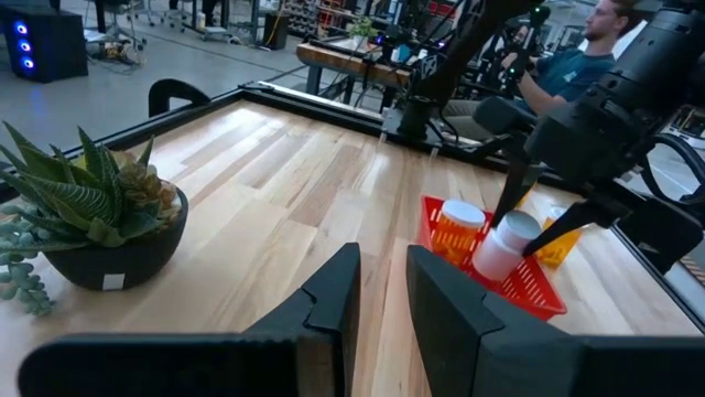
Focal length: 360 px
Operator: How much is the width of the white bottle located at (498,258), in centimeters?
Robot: 3.6 cm.
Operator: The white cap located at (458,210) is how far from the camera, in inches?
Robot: 14.4 in.
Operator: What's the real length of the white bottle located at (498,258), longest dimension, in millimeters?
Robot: 71 mm.
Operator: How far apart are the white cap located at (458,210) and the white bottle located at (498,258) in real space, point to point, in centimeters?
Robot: 6.2 cm.
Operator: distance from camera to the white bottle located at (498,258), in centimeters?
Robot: 33.4 cm.
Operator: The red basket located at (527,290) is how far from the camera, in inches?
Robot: 13.2 in.
